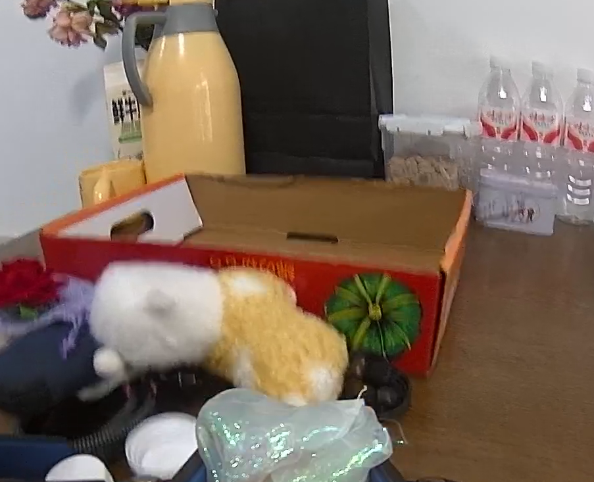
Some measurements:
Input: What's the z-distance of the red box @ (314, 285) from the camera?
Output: 291 millimeters
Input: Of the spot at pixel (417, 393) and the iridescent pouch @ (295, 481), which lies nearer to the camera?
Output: the iridescent pouch @ (295, 481)
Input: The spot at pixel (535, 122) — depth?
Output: 611 millimeters
